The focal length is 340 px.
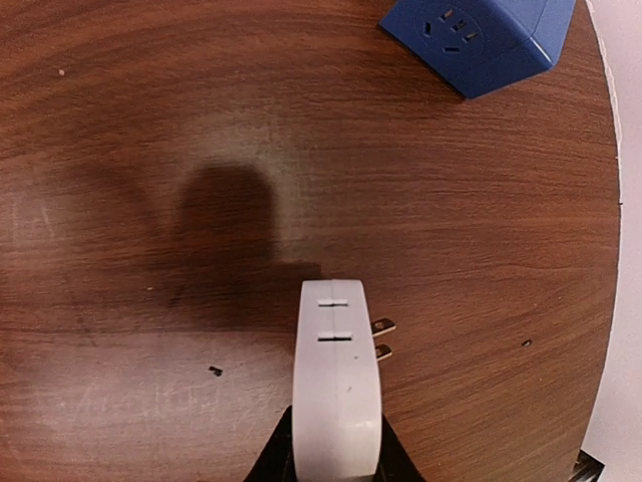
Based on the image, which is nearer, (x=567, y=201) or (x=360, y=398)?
(x=360, y=398)

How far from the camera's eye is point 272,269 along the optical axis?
5.25 inches

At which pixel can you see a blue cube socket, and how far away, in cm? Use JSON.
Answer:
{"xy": [482, 34], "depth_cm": 10.3}

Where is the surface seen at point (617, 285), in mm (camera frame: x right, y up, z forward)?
(243, -39, 209)

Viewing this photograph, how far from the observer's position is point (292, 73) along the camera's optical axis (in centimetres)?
12.7

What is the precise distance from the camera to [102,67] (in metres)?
0.106

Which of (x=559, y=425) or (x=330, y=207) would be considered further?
(x=559, y=425)

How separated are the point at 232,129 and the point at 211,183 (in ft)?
0.074

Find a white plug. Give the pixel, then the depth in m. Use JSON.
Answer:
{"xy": [336, 373], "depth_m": 0.072}

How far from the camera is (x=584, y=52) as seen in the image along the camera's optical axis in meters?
0.178

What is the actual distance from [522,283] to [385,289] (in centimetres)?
9.0

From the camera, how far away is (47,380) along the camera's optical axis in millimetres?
109

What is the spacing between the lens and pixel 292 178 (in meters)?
0.132

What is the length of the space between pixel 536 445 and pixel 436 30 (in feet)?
0.961

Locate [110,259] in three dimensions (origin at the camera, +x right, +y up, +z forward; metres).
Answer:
(-0.085, -0.008, 0.115)

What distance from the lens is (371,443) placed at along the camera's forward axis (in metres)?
0.062

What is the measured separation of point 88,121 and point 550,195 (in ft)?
0.784

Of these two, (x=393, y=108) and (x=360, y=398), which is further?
(x=393, y=108)

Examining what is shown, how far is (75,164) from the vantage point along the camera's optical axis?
0.352 feet
